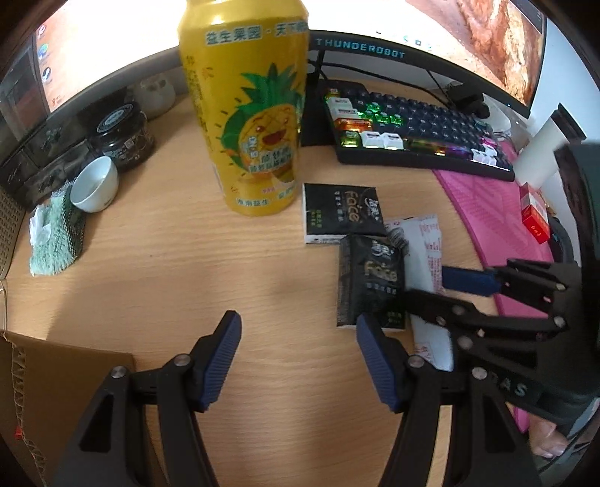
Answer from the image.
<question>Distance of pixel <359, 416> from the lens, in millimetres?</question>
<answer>About 123 mm.</answer>
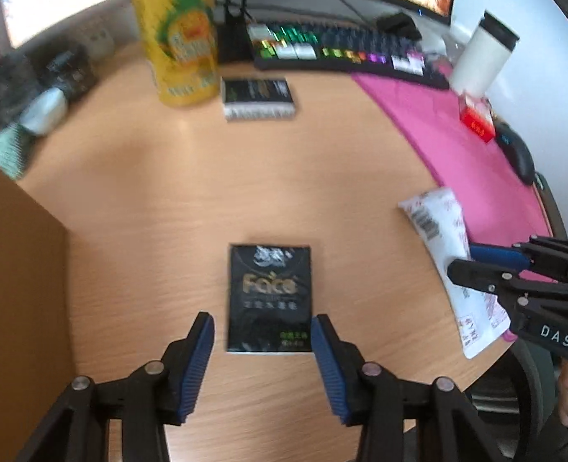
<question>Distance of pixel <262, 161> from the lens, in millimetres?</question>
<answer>About 193 mm.</answer>
